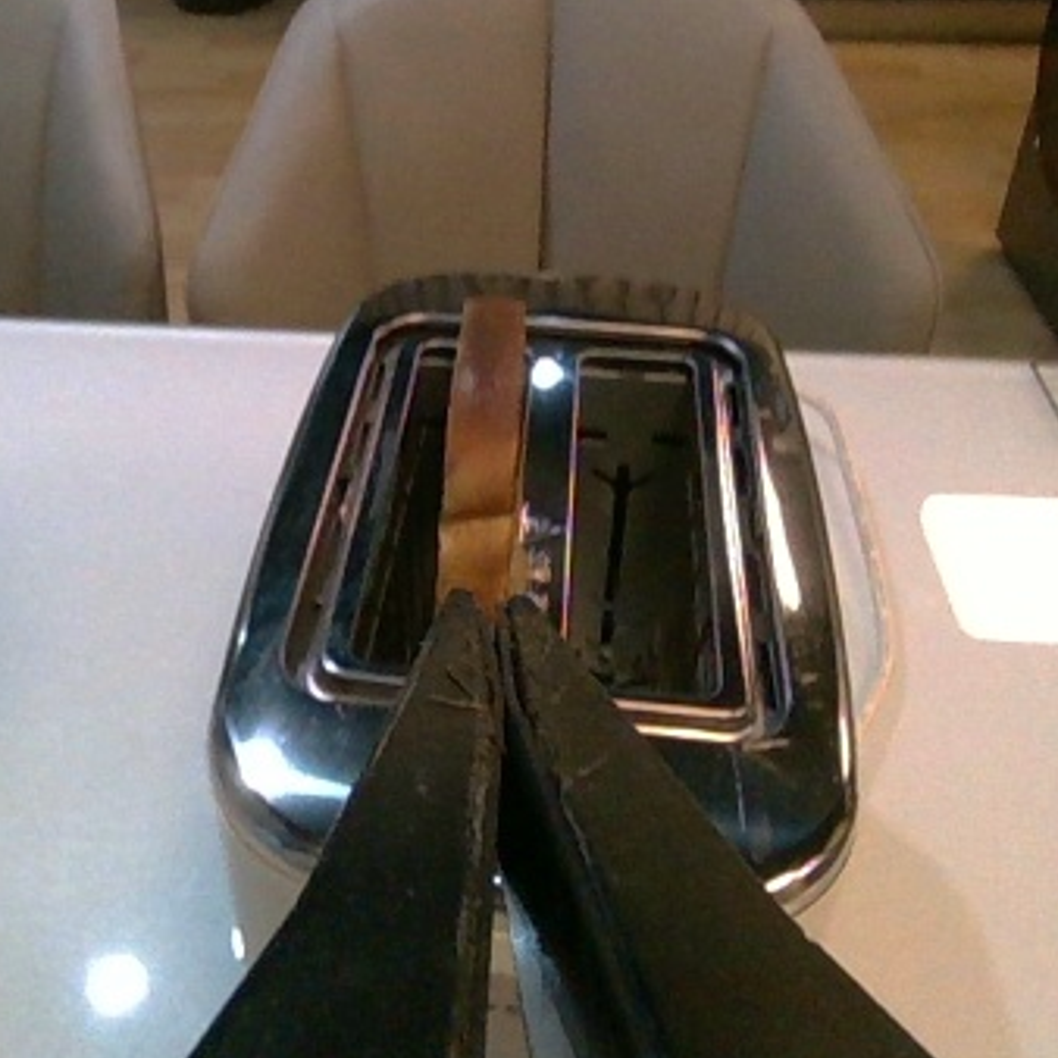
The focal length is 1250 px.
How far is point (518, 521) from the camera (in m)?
0.321
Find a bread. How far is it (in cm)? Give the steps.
Location: (486, 417)
Opposite edges: (445, 451), (523, 452)
Span in pixels = sqrt((523 - 445)**2 + (452 - 451)**2) = 78 px
True span ~ 1.9 cm
Distance = focal length * true span / span in pixels = 1250 * 1.9 / 78 = 30.4 cm
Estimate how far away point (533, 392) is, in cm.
39.6
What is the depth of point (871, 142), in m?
0.827
